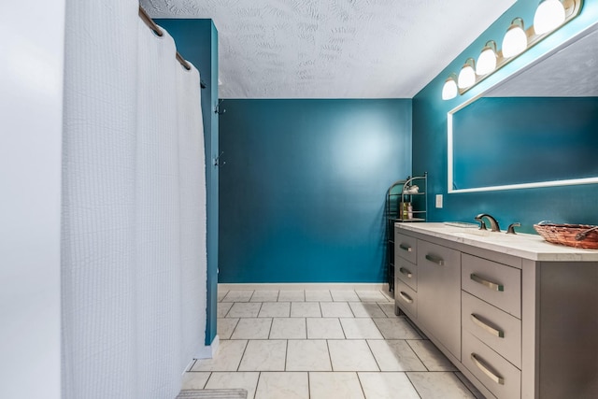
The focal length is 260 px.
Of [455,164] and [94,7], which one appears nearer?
[94,7]

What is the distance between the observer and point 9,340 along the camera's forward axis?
1.16 feet

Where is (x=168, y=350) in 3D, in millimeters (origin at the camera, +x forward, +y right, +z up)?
(1174, -590, -685)

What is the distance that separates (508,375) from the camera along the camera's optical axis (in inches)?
42.8

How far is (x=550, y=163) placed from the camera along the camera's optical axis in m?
1.36

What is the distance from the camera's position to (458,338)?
144 cm

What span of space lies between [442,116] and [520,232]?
1316 mm

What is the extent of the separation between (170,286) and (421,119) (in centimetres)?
284

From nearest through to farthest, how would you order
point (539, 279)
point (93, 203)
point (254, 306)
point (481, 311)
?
point (93, 203), point (539, 279), point (481, 311), point (254, 306)

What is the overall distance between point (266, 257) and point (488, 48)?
2703mm

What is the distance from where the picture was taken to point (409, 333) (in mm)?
2045

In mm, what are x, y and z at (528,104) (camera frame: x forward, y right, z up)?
(1513, 1337, 556)

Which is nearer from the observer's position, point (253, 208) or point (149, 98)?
point (149, 98)

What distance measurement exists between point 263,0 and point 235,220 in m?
2.15

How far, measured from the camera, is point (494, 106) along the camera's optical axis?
5.81 ft

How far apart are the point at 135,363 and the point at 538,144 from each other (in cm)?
219

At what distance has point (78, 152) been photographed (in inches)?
30.0

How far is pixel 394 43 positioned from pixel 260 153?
5.70ft

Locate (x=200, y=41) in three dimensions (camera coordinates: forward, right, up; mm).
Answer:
(1781, -677, 1084)

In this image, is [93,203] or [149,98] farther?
[149,98]

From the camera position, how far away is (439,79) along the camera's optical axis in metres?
2.48

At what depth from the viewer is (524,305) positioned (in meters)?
1.02

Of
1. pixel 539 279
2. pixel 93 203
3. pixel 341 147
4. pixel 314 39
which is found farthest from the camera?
pixel 341 147
